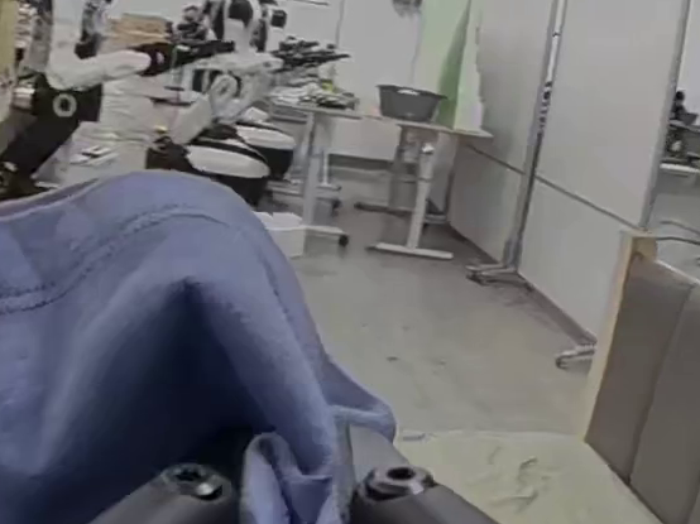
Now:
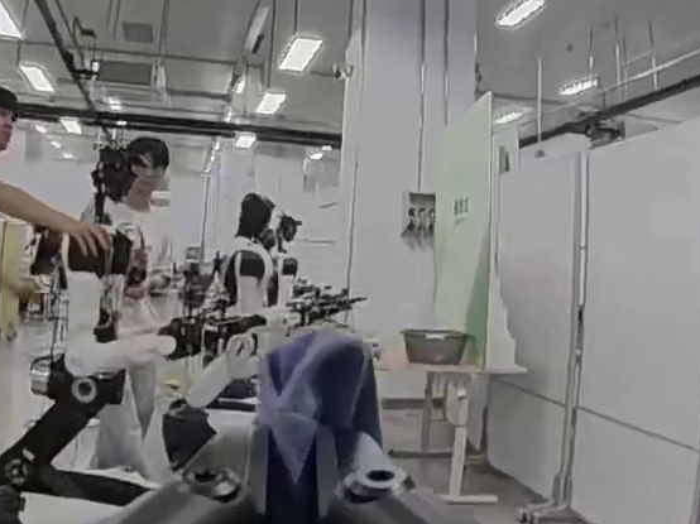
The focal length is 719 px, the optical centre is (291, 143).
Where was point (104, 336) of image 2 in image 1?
[84, 52]
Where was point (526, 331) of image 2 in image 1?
[495, 100]
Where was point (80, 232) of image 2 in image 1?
out of view
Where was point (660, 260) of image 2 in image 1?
[626, 46]
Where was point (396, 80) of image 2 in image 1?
out of view
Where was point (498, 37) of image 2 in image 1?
out of view
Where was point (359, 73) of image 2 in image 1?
out of view
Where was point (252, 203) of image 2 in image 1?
out of view
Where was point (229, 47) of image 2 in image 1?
out of view
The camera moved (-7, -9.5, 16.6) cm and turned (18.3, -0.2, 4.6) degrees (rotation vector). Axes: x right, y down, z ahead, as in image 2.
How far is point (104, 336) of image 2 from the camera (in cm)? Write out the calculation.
Match in image 1: (84, 52)
Lens distortion: too large to triangulate
Depth ~ 212.3 cm
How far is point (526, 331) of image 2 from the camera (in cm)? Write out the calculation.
Match in image 1: (495, 100)
Lens distortion: too large to triangulate
Depth ~ 368.2 cm
